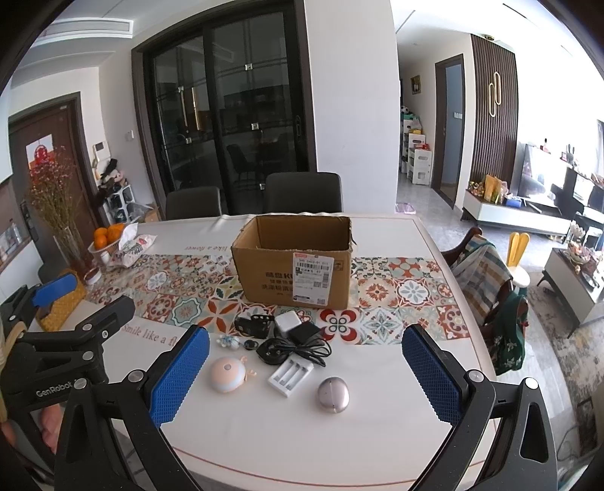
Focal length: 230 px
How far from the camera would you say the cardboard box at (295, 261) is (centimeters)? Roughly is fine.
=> around 43cm
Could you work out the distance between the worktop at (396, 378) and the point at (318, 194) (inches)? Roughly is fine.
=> around 34in
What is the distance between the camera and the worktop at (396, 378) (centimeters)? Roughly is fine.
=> around 35cm
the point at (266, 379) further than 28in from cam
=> nope
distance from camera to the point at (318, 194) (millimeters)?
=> around 1041mm
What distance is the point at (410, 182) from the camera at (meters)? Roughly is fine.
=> around 3.59m
